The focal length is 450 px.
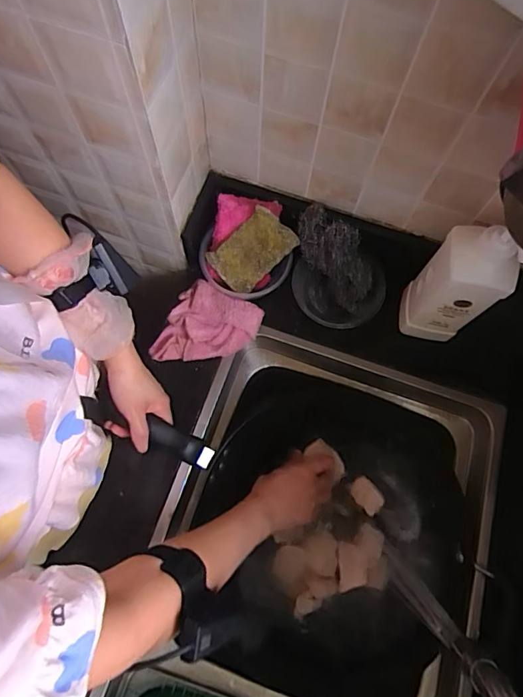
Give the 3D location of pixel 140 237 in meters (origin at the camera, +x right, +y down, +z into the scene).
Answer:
(-0.180, -0.169, 0.669)

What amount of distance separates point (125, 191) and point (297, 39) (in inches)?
10.77

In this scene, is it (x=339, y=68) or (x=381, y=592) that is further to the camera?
(x=381, y=592)

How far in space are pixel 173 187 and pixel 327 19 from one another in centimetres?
25.4

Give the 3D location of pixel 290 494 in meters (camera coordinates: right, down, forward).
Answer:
(0.041, 0.191, 0.630)

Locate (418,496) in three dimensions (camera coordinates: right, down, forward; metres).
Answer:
(0.230, 0.210, 0.675)

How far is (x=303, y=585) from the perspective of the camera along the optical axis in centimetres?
65.9

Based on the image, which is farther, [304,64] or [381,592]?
[381,592]

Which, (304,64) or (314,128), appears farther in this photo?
(314,128)

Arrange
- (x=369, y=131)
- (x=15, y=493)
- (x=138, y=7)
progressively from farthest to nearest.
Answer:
(x=369, y=131)
(x=15, y=493)
(x=138, y=7)

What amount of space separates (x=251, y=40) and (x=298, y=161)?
0.172 metres

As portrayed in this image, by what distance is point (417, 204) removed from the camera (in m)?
0.571

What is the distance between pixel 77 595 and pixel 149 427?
10.76 inches

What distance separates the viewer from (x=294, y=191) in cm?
63.1

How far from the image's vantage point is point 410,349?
29.76 inches

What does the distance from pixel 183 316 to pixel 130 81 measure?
0.354 meters

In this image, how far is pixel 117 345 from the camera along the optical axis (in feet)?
1.777

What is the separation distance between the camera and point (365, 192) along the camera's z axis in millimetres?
579

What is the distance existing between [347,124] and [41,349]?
404 millimetres

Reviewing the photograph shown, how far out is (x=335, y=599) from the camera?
660mm

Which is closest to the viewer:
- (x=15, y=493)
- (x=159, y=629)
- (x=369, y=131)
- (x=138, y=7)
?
(x=138, y=7)

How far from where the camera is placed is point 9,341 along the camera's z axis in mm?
387

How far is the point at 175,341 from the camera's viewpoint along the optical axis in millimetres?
669
